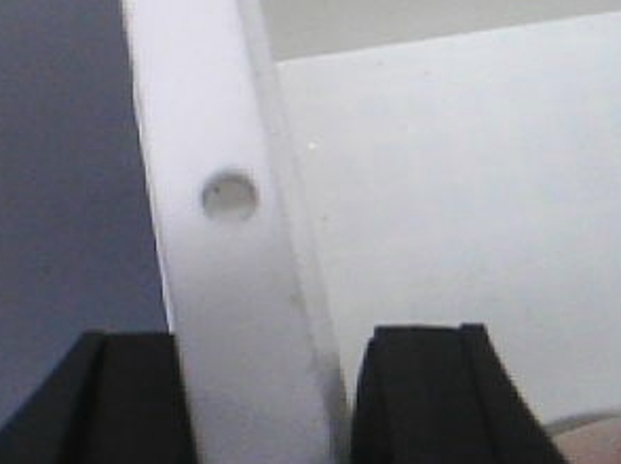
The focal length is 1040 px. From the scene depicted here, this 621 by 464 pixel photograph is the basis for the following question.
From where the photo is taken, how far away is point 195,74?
111 millimetres

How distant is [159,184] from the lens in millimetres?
107

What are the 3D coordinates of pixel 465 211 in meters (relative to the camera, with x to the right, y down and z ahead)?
(0.052, -0.007, 0.350)

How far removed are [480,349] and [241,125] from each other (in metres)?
0.034

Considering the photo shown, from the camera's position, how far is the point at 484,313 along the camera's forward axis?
33.2 cm

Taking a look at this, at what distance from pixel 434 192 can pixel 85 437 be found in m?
0.266

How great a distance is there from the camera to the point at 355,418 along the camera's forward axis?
0.352ft

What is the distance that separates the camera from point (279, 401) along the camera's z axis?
0.336ft

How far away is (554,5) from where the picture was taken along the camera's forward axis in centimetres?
37.2

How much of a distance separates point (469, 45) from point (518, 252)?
0.267 ft

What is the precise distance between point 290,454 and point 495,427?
0.020 meters

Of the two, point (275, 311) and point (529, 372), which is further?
point (529, 372)

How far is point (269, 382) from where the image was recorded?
10.2cm

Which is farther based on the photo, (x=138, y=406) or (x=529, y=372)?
(x=529, y=372)

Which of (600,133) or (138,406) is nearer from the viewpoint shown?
(138,406)

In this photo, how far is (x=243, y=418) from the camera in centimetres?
10.2

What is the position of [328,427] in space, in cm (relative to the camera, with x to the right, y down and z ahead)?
(0.2, 1.9, 10.3)

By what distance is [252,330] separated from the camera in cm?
10.3

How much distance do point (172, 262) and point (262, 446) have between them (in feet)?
0.065

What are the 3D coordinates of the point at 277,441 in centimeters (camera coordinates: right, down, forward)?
(-0.3, 2.0, 10.2)
